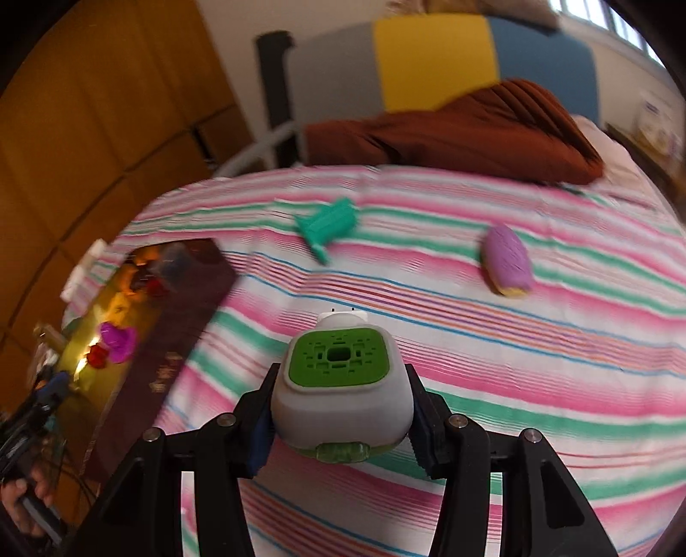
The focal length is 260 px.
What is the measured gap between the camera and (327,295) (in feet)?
0.719

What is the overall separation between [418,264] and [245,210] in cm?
28.2

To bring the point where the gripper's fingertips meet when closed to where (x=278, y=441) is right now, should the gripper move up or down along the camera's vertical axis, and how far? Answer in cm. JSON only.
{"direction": "down", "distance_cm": 5.5}

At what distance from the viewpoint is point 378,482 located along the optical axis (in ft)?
0.400

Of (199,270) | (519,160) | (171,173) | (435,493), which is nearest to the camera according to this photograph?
(435,493)

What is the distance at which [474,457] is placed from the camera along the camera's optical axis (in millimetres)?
57

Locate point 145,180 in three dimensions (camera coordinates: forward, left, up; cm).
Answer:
(77.1, 79.9, 48.4)

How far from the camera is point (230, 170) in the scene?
669mm

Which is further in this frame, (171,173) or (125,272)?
(171,173)

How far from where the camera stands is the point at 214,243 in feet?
0.753

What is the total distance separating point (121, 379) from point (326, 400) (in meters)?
0.179

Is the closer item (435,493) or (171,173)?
(435,493)

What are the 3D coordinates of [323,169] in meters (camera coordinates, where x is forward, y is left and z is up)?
(0.394, 0.030, 0.212)

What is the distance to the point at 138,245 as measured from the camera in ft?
1.599

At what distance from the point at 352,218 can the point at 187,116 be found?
3.962ft

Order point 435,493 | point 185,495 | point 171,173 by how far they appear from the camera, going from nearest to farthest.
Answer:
point 435,493, point 185,495, point 171,173

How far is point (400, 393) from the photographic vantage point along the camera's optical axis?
0.085 meters

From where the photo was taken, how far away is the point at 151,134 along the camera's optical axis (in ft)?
2.367

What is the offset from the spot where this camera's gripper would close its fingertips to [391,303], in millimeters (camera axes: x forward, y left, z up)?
(70, -37, 34)

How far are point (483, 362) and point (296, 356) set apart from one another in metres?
0.127

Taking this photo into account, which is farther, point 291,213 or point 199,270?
point 291,213

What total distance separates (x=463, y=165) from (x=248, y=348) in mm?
333

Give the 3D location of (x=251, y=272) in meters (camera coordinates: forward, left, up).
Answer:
(0.257, 0.091, 0.028)

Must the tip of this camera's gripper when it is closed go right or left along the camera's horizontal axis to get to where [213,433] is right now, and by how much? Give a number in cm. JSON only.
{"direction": "left", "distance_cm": 4.0}

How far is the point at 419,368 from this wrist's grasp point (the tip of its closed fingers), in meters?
0.060

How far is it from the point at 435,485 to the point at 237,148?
1538 millimetres

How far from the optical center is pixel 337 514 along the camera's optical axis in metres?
0.113
